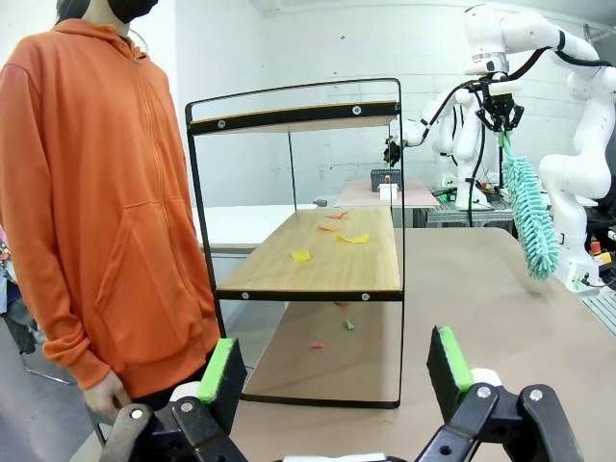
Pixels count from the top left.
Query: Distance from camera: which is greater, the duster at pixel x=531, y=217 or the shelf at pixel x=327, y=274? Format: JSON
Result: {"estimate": "duster"}
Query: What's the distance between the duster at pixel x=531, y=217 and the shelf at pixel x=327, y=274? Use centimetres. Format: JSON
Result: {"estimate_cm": 46.3}
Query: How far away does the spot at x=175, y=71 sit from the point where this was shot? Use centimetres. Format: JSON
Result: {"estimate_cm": 168.6}
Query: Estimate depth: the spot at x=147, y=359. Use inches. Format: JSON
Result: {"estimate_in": 20.3}
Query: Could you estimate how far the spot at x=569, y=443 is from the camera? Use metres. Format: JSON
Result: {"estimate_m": 0.066}
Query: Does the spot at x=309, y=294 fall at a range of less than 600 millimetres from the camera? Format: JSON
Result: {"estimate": true}
